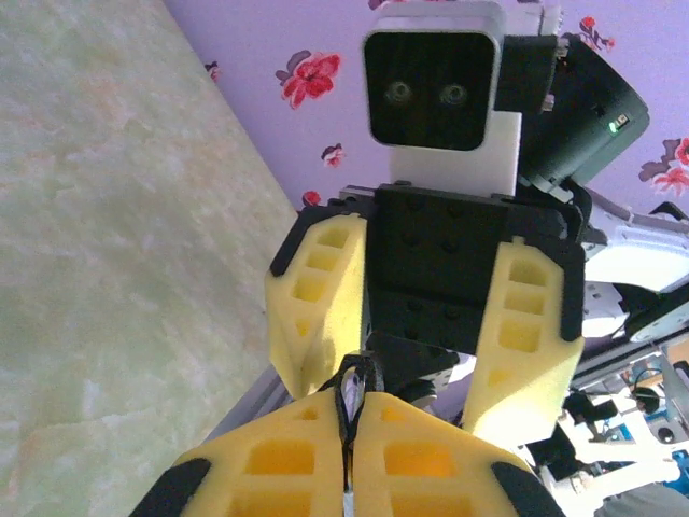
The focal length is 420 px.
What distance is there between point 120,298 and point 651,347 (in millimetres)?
745

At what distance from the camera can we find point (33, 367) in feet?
0.776

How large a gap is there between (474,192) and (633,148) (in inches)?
25.40

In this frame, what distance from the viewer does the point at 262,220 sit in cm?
59.2

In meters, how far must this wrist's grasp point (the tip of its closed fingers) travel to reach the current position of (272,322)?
0.045

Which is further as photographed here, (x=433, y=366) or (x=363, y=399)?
(x=433, y=366)

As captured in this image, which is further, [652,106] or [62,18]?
[652,106]

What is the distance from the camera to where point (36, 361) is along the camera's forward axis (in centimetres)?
23.9

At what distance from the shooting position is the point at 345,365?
0.102m

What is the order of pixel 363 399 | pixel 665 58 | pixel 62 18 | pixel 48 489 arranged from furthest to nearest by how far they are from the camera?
pixel 665 58 → pixel 62 18 → pixel 48 489 → pixel 363 399

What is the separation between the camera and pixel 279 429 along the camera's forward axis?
2.87 inches

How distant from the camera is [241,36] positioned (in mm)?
738

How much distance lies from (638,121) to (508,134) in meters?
0.096

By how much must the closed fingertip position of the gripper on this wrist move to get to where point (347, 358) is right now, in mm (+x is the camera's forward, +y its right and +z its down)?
(12, 0, -5)

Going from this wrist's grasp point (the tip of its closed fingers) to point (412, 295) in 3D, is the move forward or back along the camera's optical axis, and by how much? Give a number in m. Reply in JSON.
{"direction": "forward", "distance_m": 0.072}

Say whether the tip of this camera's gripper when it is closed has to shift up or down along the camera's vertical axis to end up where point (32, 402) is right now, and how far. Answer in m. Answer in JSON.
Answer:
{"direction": "down", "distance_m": 0.048}

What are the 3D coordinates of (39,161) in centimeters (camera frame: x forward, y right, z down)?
(31.4, -22.9, -7.3)

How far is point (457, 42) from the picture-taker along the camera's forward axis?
0.403 feet

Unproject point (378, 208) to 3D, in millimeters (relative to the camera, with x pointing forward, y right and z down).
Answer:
(166, 13, -19)

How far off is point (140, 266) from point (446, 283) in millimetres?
277

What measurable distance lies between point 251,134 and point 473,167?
670 millimetres

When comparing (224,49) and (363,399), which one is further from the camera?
(224,49)

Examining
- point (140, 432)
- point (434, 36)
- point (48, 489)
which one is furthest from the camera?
point (140, 432)

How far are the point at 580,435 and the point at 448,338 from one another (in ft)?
4.105

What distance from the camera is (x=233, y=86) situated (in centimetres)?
76.0

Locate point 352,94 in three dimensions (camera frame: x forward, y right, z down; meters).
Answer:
(0.721, 0.014, -0.280)

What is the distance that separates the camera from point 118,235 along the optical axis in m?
0.345
